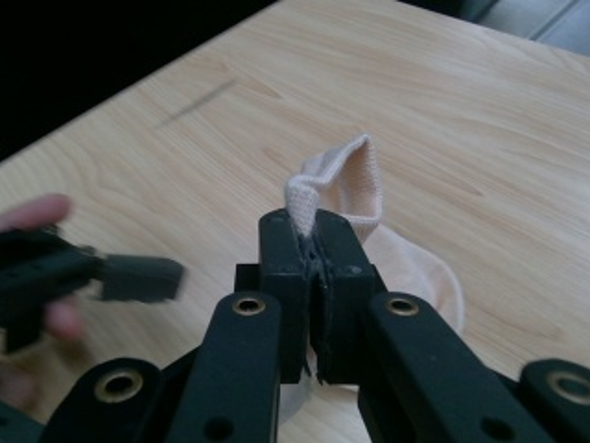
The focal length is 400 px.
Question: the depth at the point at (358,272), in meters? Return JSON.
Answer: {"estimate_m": 0.08}

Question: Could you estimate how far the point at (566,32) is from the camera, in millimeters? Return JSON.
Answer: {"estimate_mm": 400}

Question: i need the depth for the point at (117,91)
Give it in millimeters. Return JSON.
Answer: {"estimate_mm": 402}

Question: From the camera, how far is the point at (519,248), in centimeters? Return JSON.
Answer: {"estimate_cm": 24}

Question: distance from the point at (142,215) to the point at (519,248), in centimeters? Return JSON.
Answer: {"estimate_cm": 24}

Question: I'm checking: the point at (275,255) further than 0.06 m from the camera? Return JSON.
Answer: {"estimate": true}

